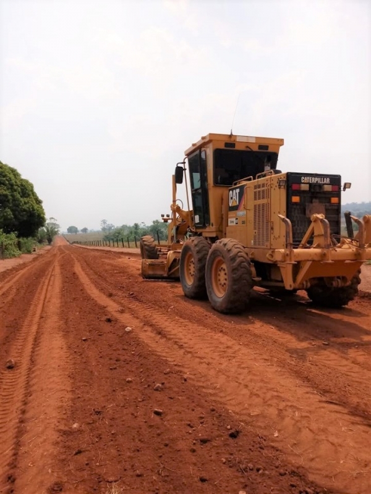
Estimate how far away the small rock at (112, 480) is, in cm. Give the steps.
Edge pixels: (105, 481), (119, 479)
True size ≈ 8.8 cm
Apparent size = √((119 - 105)² + (481 - 479)²) = 14 px
Focal length ≈ 390 px
Depth = focal length · true size / apparent size = 390 · 8.8 / 14 = 245.1 cm
